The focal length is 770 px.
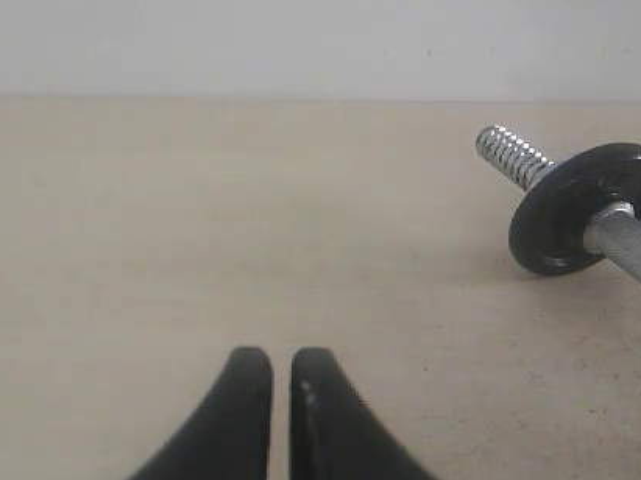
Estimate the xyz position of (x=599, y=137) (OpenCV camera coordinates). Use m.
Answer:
(0.222, -0.081, 0.621)

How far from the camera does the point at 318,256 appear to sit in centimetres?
48.0

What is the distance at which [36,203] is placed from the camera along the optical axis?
1.731 feet

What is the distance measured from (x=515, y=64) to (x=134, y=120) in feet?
1.078

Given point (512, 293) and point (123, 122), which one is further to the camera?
point (123, 122)

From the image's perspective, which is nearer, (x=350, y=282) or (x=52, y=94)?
(x=350, y=282)

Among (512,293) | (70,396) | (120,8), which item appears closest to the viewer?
(70,396)

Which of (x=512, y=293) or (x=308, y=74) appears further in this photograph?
(x=308, y=74)

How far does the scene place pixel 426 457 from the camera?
34.8 centimetres

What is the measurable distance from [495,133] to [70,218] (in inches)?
11.36

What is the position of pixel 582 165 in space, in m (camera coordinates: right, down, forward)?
(0.133, -0.038, 0.397)

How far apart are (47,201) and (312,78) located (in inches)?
10.18

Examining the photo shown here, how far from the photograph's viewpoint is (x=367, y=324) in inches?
16.71

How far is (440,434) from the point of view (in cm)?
36.0

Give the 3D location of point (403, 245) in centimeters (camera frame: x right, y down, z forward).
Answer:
(5.3, 0.3, 49.1)

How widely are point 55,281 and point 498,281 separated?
0.863 ft

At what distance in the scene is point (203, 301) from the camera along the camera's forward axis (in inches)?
17.30

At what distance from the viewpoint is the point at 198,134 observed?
2.046 feet

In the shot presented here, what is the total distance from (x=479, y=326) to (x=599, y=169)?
4.10 inches

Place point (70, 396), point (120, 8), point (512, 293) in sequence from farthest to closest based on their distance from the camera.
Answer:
point (120, 8), point (512, 293), point (70, 396)

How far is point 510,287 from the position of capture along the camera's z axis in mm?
457

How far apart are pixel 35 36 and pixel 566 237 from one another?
1.525 ft

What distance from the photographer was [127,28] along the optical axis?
0.639 meters
